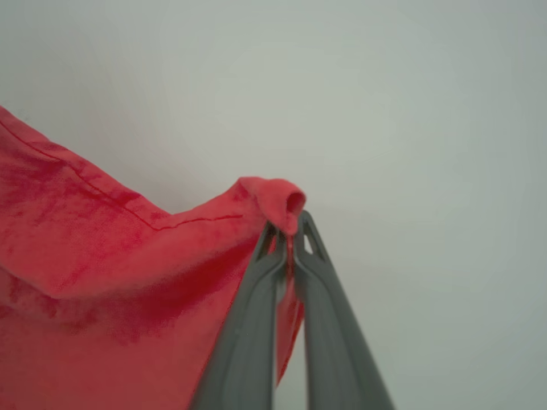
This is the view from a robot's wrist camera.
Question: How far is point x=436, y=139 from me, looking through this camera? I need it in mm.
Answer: 306

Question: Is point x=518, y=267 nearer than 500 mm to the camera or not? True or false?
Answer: True

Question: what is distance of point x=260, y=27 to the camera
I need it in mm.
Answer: 326

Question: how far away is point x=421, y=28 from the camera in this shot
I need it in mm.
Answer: 279

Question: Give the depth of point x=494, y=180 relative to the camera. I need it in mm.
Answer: 300

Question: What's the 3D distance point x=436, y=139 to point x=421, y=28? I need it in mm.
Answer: 118

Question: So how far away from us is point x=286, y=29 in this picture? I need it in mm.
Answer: 319

